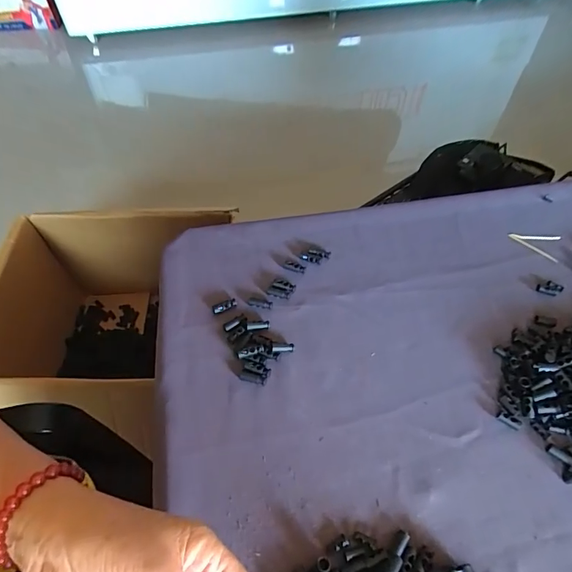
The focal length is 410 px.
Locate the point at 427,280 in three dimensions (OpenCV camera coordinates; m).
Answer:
(0.154, -0.006, 0.452)

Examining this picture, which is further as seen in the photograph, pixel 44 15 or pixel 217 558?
pixel 44 15

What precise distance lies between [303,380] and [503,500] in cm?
18.3

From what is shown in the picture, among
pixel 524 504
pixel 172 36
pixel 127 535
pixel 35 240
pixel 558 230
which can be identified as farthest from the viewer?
pixel 172 36

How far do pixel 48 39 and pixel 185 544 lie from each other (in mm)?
2588

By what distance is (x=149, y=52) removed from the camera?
6.530ft

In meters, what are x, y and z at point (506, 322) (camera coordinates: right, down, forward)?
(0.222, 0.037, 0.420)

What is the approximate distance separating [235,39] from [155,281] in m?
1.59

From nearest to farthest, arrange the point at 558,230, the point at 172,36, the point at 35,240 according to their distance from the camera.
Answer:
the point at 558,230 < the point at 35,240 < the point at 172,36

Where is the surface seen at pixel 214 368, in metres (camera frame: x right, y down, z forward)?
(-0.066, 0.076, 0.382)

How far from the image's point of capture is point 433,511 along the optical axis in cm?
31.8

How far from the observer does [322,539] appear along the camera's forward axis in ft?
1.00

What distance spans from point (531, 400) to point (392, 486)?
146mm

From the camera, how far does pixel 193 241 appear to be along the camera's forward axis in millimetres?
468

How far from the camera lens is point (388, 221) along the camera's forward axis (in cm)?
49.9

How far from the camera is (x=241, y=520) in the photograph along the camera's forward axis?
314mm

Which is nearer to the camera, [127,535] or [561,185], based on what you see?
[127,535]

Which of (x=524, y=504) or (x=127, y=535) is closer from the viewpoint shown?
(x=127, y=535)

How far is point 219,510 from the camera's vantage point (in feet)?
1.04

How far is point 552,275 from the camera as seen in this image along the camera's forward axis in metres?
0.46

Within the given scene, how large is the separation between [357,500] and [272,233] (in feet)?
0.94

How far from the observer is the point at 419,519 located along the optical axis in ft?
1.03

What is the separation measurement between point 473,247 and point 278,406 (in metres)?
0.30
